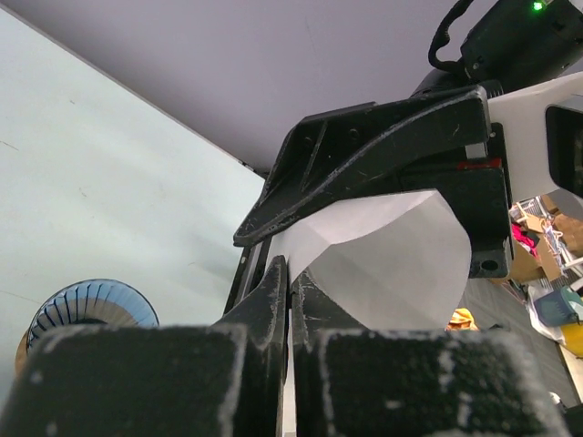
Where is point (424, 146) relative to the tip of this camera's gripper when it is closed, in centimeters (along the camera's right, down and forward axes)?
(5.9, -5.1, 0.7)

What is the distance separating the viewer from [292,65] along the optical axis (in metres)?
0.680

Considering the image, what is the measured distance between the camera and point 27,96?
0.562 m

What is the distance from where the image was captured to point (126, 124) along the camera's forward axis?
65.2cm

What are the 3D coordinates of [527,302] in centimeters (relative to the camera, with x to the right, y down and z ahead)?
(240.6, 84.1, 363.5)

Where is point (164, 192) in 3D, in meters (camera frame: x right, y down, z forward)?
(-0.231, -0.051, 0.630)

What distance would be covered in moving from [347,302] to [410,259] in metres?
0.030

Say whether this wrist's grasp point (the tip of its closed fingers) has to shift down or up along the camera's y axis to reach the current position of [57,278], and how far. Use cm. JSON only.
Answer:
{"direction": "down", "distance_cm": 5.7}

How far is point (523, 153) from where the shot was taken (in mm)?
165

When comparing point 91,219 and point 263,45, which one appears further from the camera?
point 263,45

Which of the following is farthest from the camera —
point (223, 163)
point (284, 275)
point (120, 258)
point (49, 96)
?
point (223, 163)

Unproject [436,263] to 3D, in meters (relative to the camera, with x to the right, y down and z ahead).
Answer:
(0.057, 0.017, 0.141)

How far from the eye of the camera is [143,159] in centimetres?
63.7

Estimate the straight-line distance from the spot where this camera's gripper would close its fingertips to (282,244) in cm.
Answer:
1.2

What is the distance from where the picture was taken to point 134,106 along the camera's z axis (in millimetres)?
686

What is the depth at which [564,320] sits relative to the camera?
10.947 feet

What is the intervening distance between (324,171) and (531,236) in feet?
12.486

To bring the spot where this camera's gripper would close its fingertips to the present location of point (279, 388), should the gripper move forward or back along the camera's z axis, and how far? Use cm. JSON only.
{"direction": "back", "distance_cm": 9.0}

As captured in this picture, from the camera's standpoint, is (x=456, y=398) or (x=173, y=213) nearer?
(x=456, y=398)

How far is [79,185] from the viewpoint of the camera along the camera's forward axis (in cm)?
54.1

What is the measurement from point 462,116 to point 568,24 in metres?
0.089

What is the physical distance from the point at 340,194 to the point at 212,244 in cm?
50.7

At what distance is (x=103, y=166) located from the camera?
0.582 metres

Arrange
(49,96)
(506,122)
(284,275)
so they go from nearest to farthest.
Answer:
1. (284,275)
2. (506,122)
3. (49,96)

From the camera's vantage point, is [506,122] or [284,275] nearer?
[284,275]

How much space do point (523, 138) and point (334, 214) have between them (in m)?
0.096

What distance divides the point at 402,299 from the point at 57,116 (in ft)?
2.113
